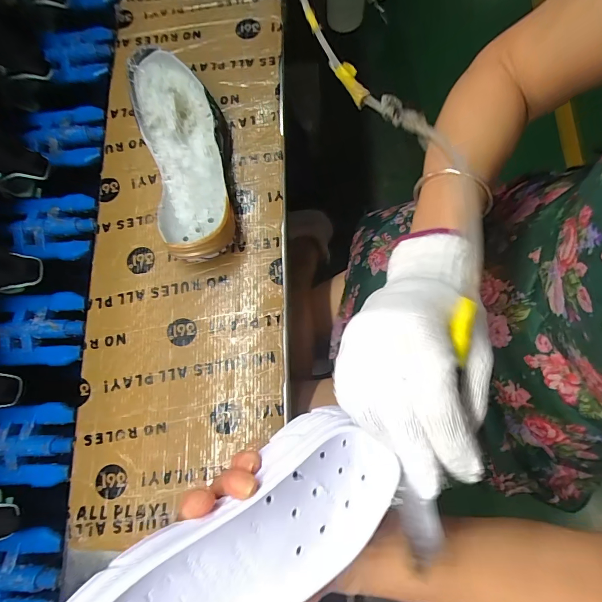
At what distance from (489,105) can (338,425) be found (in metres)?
0.260

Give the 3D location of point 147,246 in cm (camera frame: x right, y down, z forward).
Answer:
(-18.6, -6.6, 44.2)

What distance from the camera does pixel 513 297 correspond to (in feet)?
1.149

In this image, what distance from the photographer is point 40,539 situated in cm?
41.6

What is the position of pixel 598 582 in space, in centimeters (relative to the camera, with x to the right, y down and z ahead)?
(20.0, 19.0, 24.5)

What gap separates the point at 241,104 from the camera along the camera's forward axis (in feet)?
1.558

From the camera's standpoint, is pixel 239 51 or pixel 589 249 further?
pixel 239 51

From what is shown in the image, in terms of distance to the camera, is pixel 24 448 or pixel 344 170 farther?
pixel 344 170

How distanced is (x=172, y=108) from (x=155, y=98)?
0.035 meters

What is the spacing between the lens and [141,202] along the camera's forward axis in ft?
1.485

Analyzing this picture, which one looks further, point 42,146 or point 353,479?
point 42,146

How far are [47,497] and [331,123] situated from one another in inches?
37.07

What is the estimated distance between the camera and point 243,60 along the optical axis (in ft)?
1.618

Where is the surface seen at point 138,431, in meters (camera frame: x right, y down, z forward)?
(-0.176, 0.141, 0.393)

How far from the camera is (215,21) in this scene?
51.0cm

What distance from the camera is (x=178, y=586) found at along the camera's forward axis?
200 mm

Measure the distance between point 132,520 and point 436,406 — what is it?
0.352 metres

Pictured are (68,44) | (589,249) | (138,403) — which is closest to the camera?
(589,249)

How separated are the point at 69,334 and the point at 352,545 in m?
0.410

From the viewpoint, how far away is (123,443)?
1.284ft

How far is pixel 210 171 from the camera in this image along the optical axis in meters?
0.431

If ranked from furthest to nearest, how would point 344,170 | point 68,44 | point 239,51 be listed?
point 344,170
point 68,44
point 239,51

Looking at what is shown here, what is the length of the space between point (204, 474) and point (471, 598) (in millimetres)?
255
